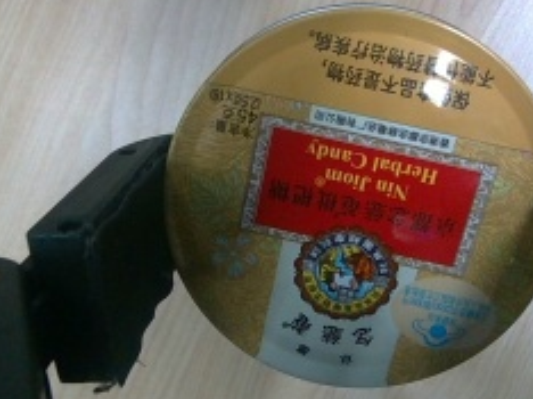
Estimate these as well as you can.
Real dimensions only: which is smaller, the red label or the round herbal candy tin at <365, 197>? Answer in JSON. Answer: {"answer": "red label"}
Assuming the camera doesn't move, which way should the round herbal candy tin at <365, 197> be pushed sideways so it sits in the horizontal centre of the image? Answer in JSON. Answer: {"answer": "left"}
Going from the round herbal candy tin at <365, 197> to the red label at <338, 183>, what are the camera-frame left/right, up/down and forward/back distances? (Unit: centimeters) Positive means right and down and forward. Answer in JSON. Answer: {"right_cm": -0.5, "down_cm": -0.2, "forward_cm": 0.0}
